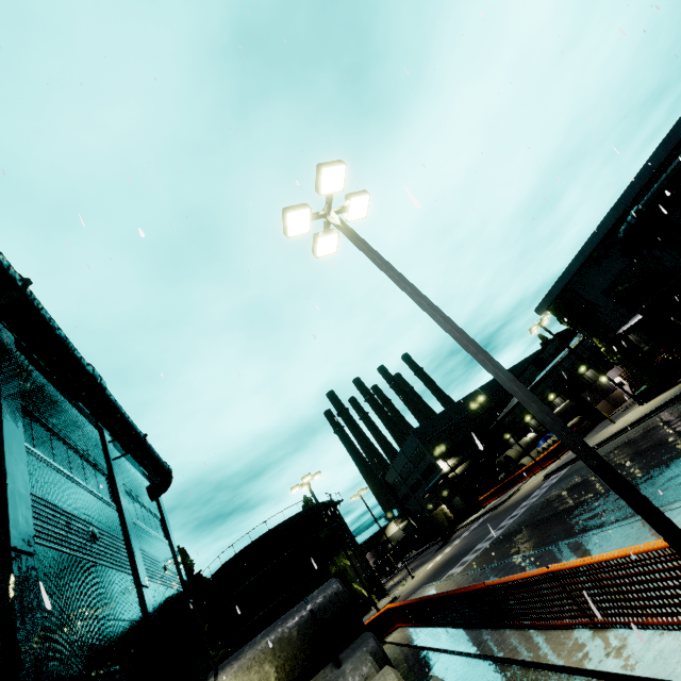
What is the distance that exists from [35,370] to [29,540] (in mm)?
7268

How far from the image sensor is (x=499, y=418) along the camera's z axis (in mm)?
53688

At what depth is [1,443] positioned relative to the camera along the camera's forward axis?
27.4 ft

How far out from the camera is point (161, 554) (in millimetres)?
18266

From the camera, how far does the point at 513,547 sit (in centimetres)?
1777

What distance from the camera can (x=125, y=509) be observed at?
1500 centimetres

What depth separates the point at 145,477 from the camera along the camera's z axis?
2189 centimetres

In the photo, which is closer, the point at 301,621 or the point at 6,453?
the point at 6,453

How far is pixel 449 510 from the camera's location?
188 feet

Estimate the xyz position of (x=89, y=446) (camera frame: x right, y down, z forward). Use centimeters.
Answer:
(-1087, 459, 1477)

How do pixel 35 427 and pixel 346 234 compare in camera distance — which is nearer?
pixel 346 234

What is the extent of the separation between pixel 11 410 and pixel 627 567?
1428 cm

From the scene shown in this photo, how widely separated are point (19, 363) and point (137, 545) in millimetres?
8853

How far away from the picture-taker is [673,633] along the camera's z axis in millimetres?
5047

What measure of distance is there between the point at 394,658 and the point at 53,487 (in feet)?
49.9

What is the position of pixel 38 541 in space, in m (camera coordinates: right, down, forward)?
(-7.52, 5.00, 8.48)

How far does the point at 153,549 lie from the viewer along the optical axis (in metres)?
17.4

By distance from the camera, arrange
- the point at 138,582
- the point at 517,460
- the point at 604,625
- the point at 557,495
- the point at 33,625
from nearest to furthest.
the point at 604,625
the point at 33,625
the point at 138,582
the point at 557,495
the point at 517,460

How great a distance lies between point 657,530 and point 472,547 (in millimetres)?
27077

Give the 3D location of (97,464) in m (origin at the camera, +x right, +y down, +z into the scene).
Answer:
(-10.50, 5.36, 14.71)

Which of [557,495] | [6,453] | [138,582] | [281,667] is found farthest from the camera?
[557,495]

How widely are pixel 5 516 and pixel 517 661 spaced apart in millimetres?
11613
